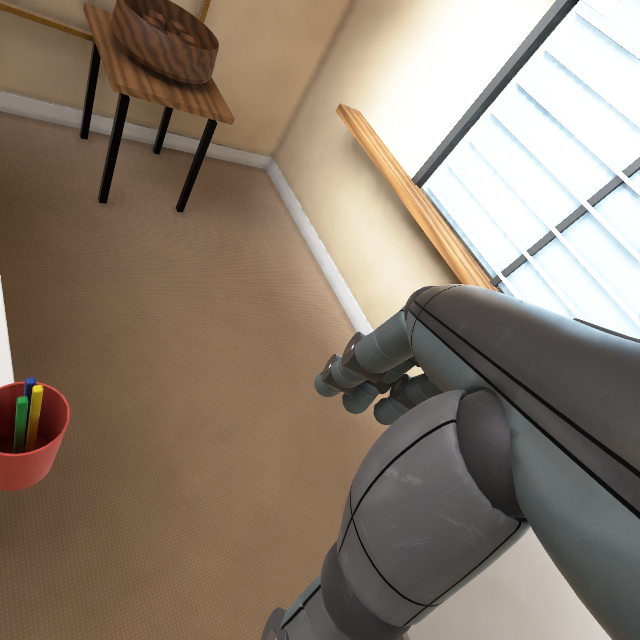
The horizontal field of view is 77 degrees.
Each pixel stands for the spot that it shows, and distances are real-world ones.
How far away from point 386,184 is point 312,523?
1496 millimetres

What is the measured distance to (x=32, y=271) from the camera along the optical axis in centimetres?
138.9

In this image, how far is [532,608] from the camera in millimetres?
966

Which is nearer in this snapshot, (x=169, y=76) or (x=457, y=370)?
(x=457, y=370)

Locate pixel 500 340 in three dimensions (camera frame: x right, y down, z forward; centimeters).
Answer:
(4.1, 0.5, 9.0)

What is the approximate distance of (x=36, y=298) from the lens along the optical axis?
1.340m

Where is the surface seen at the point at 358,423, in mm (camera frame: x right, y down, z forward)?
(167, 449, 1748)

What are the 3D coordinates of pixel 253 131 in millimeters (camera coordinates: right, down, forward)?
(-395, -1119, 2393)

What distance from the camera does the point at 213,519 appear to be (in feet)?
3.992

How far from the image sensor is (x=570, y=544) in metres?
0.060

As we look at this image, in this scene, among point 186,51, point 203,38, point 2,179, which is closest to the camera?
point 186,51

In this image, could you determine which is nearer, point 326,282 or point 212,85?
point 212,85

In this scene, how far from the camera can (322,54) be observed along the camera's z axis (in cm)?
218.2

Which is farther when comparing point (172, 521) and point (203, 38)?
point (203, 38)

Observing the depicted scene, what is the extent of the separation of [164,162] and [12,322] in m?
1.226

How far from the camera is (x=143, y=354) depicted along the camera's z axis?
1419 mm

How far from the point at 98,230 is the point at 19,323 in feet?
1.751

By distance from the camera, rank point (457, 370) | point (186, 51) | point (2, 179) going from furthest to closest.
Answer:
point (2, 179) > point (186, 51) > point (457, 370)

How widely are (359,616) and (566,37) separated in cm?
170.7

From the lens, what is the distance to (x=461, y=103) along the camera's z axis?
1.626 meters

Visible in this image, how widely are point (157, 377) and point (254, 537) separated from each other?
61.3 centimetres

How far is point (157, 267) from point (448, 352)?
1749 millimetres

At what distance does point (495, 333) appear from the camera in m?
0.093
